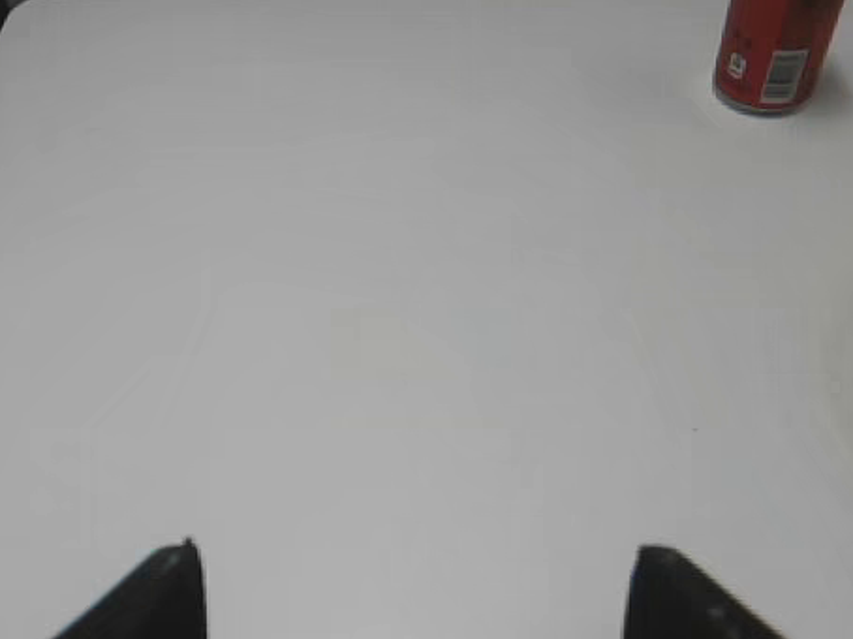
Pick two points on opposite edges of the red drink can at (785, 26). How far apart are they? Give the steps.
Real span ≈ 5.5 cm
Opposite edges: (728, 13), (831, 37)
Span in pixels = √((831 - 728)² + (37 - 13)²) = 106 px
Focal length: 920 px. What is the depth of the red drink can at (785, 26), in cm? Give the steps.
Distance = focal length · real span / span in pixels = 920 · 5.5 / 106 = 47.7 cm
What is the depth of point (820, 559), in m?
0.357
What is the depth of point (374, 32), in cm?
61.3
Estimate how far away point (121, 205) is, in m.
0.515
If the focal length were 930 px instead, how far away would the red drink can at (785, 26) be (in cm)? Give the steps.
Distance = focal length · real span / span in pixels = 930 · 5.5 / 106 = 48.3 cm
